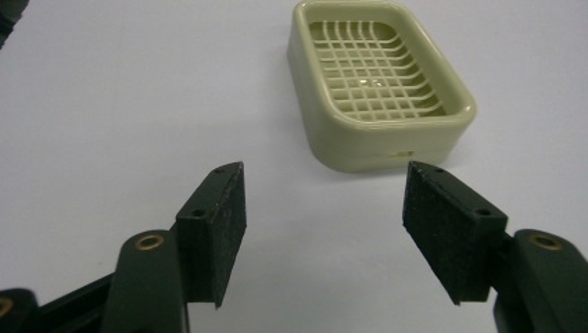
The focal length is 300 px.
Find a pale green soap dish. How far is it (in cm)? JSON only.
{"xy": [386, 101], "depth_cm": 17.6}
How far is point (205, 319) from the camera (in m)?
0.118
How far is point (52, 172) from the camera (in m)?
0.147
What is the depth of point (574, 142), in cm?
19.5
